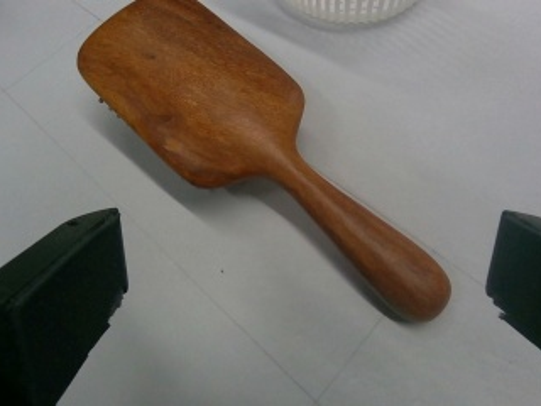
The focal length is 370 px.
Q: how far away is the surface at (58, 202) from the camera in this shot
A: 0.228 meters
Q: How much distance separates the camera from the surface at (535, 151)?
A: 0.202 meters
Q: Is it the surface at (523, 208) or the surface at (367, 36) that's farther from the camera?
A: the surface at (367, 36)
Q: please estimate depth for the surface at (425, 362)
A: 0.166 meters
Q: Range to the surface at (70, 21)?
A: 0.302 meters
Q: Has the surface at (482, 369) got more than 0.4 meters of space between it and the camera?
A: no
